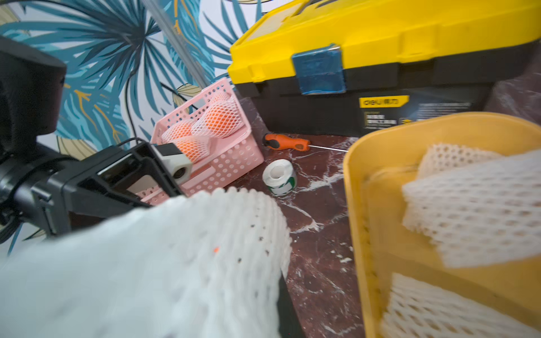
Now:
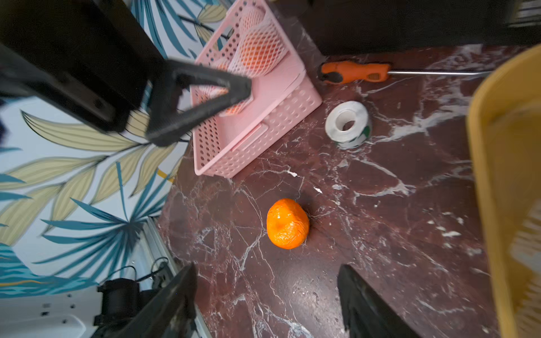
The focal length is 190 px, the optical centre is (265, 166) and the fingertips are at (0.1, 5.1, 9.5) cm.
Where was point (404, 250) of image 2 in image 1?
[314, 278]
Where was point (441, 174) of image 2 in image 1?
[339, 214]
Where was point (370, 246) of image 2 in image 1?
[288, 277]
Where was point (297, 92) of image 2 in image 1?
[244, 146]
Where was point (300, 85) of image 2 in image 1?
[245, 140]
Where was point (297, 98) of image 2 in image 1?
[243, 151]
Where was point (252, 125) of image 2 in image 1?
[201, 165]
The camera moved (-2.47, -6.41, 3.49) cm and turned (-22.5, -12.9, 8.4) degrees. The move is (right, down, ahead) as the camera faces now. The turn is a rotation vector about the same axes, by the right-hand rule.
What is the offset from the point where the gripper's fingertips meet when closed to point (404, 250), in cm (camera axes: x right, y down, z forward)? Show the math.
Match in image 1: (314, 278)
Lens distortion: small
With the camera's turn undone = (314, 278) rotated by (22.5, 12.9, -8.4) degrees = (364, 188)
Shift in y = 188 - 250 = -62 px
Pixels from centre = 188 - 166 = 22 px
Depth = (focal length * move down - pixels from centre * move ahead) / shift = (190 * (-6.41) - 22 * 3.49) / (-62) = (-1217.9 - 76.78) / (-62) = -1294.68 / (-62) = 20.9 cm
Right of the camera: about 15.3 cm
Down from the camera: about 8.7 cm
From the fingertips = (right, down, depth) - fingertips = (15.3, 8.7, 20.9) - (0.1, 5.1, 9.5) = (15.2, 3.6, 11.4) cm
Between the fingers? no
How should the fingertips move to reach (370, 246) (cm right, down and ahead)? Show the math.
Match in image 1: (288, 277)
Lens distortion: small
With the camera's turn undone = (288, 277) rotated by (22.5, 12.9, -8.4) degrees = (338, 188)
Shift in y = 188 - 246 = -58 px
Pixels from centre = 188 - 166 = 22 px
Depth = (focal length * move down - pixels from centre * move ahead) / shift = (190 * (-6.41) - 22 * 3.49) / (-58) = (-1217.9 - 76.78) / (-58) = -1294.68 / (-58) = 22.3 cm
Right of the camera: about 12.3 cm
Down from the camera: about 8.8 cm
From the fingertips = (right, down, depth) - fingertips = (12.3, 8.8, 22.3) - (0.1, 5.1, 9.5) = (12.2, 3.7, 12.8) cm
Between the fingers? no
